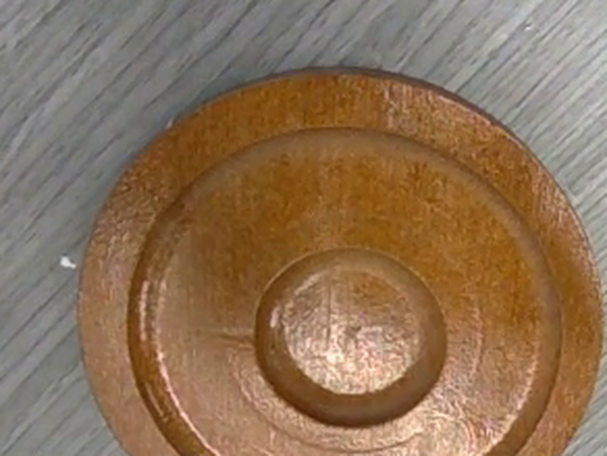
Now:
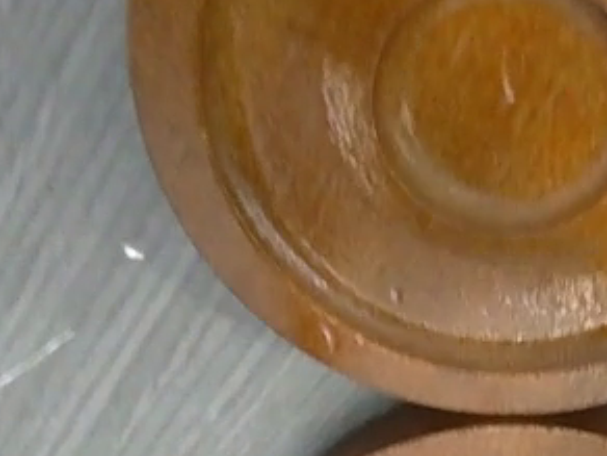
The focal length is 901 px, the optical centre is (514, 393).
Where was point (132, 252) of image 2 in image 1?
[65, 262]
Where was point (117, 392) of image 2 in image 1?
[18, 391]
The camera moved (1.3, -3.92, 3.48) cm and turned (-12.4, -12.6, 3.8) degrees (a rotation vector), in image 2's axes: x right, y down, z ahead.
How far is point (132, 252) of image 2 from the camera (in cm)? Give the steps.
Same point in image 1: (65, 262)
Lens distortion: small
Without the rotation = (65, 262) rotated by (12.4, 12.6, -3.8) degrees = (262, 96)
Parallax in y = 96 - 252 = -156 px
Pixels from centre = 96 - 393 = -297 px
Depth = (focal length × move down - pixels from centre × move ahead) / parallax = (901 × (-3.92) - (-297) × 3.48) / (-156) = (-3531.92 - (-1033.56)) / (-156) = -2498.36 / (-156) = 16.0 cm
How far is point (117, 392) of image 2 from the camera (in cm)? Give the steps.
Same point in image 1: (18, 391)
Lens distortion: small
Without the rotation = (18, 391) rotated by (12.4, 12.6, -3.8) degrees = (240, 226)
Parallax in y = 226 - 392 = -166 px
Pixels from centre = 226 - 393 = -167 px
Depth = (focal length × move down - pixels from centre × move ahead) / parallax = (901 × (-3.92) - (-167) × 3.48) / (-166) = (-3531.92 - (-581.16)) / (-166) = -2950.76 / (-166) = 17.8 cm
